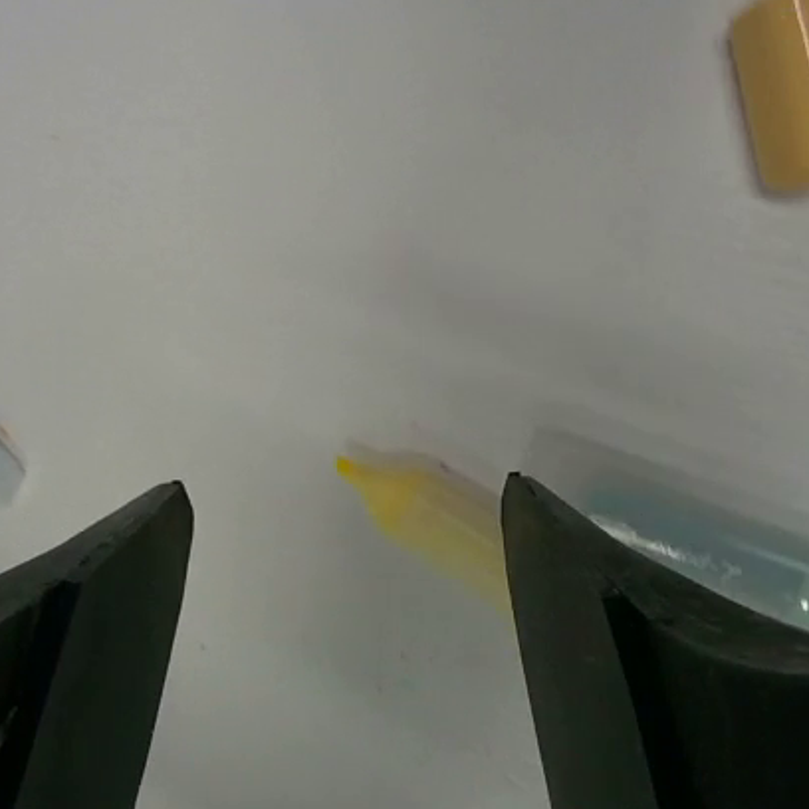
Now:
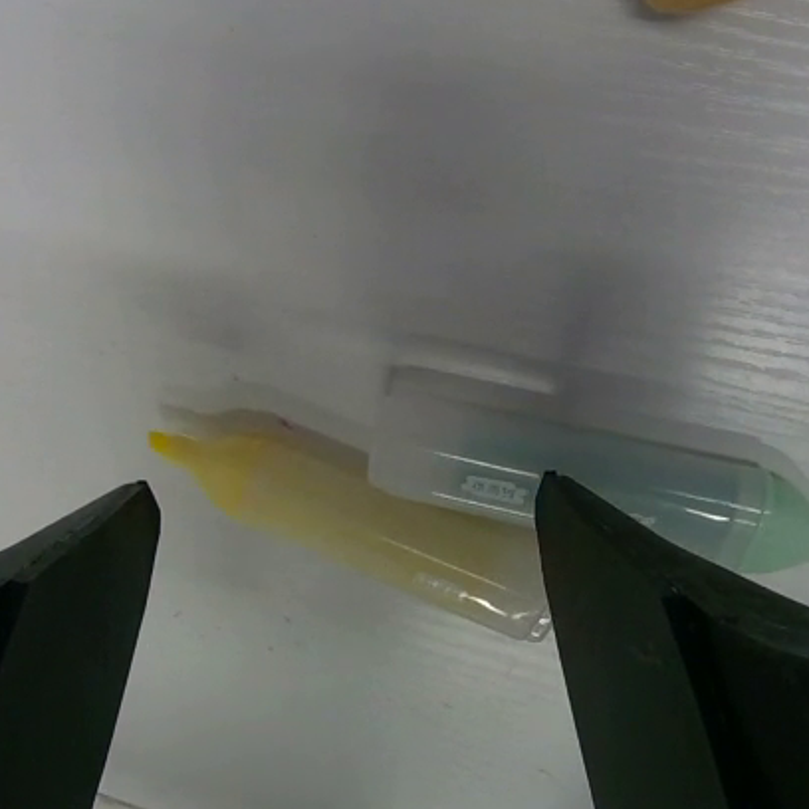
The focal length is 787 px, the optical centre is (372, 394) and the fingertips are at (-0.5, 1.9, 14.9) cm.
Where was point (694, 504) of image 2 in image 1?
[771, 566]
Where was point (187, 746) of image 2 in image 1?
[280, 788]
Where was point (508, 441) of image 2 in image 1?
[622, 499]
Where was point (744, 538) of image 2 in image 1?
out of view
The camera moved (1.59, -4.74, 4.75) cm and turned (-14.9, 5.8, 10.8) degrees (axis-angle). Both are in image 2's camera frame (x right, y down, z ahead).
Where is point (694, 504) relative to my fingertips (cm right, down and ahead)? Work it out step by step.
In image 1: (771, 566)
Lens distortion: small
Corrected for the turn = (771, 566) rotated by (14.9, -5.8, -10.8) degrees = (677, 291)
Parallax in y = 291 - 504 = -213 px
Pixels from centre = 291 - 394 = -103 px
Depth = (focal length * move down - pixels from centre * move ahead) / parallax = (787 * (-4.74) - (-103) * 4.75) / (-213) = (-3730.38 - (-489.25)) / (-213) = -3241.13 / (-213) = 15.2 cm
Right of the camera = (x - centre x) * depth / focal length = (694 - 372) * 15.2 / 787 = 6.2 cm
Down from the camera = (y - centre y) * depth / focal length = (504 - 394) * 15.2 / 787 = 2.1 cm
From the fingertips = (right, down, depth) - fingertips = (6.2, 2.1, 15.2) - (-0.5, 1.9, 14.9) = (6.7, 0.2, 0.3) cm
Is that point where the fingertips would close? no
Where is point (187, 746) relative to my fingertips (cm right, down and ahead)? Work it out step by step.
In image 1: (280, 788)
Lens distortion: small
Corrected for the turn = (280, 788) rotated by (14.9, -5.8, -10.8) degrees = (262, 577)
Parallax in y = 577 - 746 = -169 px
Pixels from centre = 577 - 394 = 183 px
Depth = (focal length * move down - pixels from centre * move ahead) / parallax = (787 * (-4.74) - 183 * 4.75) / (-169) = (-3730.38 - 869.25) / (-169) = -4599.63 / (-169) = 27.2 cm
Right of the camera: about -6.5 cm
Down from the camera: about 12.3 cm
From the fingertips = (right, down, depth) - fingertips = (-6.5, 12.3, 27.2) - (-0.5, 1.9, 14.9) = (-6.0, 10.4, 12.3) cm
Is that point where the fingertips would close? no
